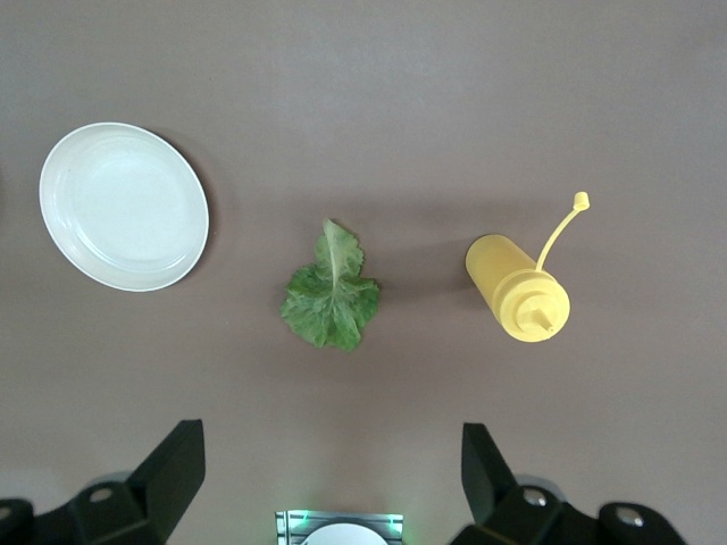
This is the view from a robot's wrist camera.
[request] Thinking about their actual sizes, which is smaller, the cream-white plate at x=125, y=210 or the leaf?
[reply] leaf
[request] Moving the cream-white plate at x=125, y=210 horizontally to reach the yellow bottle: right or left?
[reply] right
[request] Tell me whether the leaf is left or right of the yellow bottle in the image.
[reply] left
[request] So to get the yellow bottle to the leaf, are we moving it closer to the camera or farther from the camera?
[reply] farther
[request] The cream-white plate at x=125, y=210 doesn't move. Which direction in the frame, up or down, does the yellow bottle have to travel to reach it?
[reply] up
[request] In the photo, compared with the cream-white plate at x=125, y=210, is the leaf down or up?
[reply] down
